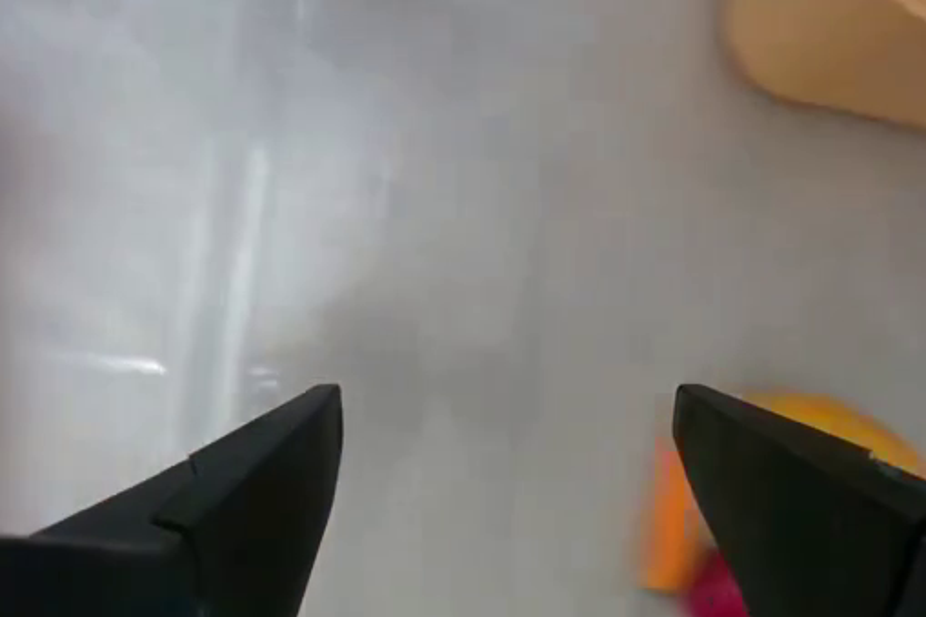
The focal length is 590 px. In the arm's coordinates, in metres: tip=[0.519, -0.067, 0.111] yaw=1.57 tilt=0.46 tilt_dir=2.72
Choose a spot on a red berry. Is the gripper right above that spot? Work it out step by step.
Red berry: pixel (719, 597)
Going straight down, the gripper lands at: (429, 393)
Gap right in the image: about 0.099 m
Gap up in the image: about -0.071 m
Image right, in the arm's axes = (cos(yaw), sin(yaw)) = (cos(1.57), sin(1.57)) = (0.001, 1.000)
Image up, in the arm's axes = (-sin(yaw), cos(yaw)) = (-1.000, 0.001)
Move = gap right * image right + gap up * image up = 0.099 * (0.001, 1.000) + (-0.071) * (-1.000, 0.001) = (0.071, 0.099) m
Goal = tip + move = (0.519, -0.067) + (0.071, 0.099) = (0.590, 0.032) m
Length of the move = sqrt(0.071^2 + 0.099^2) = 0.122 m
Lined up (within 0.02 m)? 0.122 >= 0.02, so no
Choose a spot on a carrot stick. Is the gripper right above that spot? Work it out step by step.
Carrot stick: pixel (664, 519)
Going straight down, the gripper lands at: (429, 393)
Gap right in the image: about 0.086 m
Gap up in the image: about -0.047 m
Image right, in the arm's axes = (cos(yaw), sin(yaw)) = (cos(1.57), sin(1.57)) = (0.001, 1.000)
Image up, in the arm's axes = (-sin(yaw), cos(yaw)) = (-1.000, 0.001)
Move = gap right * image right + gap up * image up = 0.086 * (0.001, 1.000) + (-0.047) * (-1.000, 0.001) = (0.047, 0.086) m
Goal = tip + move = (0.519, -0.067) + (0.047, 0.086) = (0.566, 0.019) m
Length of the move = sqrt(0.047^2 + 0.086^2) = 0.098 m
Lined up (within 0.02 m)? 0.098 >= 0.02, so no
